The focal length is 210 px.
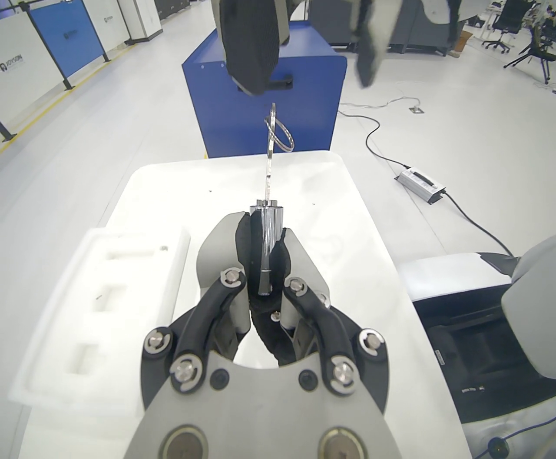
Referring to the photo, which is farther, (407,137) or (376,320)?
(407,137)

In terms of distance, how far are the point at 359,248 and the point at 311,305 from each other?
1.198 ft

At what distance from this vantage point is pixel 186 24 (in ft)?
16.749

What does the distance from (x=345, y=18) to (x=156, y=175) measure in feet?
13.575

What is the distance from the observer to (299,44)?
1.861 feet

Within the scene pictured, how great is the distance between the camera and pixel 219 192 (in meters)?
0.521

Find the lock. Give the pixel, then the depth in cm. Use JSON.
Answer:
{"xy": [272, 219], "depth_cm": 11.7}

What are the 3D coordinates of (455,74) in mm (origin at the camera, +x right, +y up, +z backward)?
(2668, 2230, -2643)

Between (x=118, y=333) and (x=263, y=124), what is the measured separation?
589mm

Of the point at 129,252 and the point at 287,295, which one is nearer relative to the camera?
the point at 287,295

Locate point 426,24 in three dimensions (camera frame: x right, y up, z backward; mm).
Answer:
(2470, 3217, -2834)

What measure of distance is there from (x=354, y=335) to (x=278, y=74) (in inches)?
24.09

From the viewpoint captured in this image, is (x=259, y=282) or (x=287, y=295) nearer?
(x=287, y=295)

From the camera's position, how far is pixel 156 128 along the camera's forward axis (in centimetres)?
199.6

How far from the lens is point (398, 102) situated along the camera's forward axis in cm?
215.9

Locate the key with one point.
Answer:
(268, 173)

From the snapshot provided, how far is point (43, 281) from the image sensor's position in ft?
3.431

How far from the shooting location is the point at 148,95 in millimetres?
2533

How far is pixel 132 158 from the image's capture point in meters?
1.694
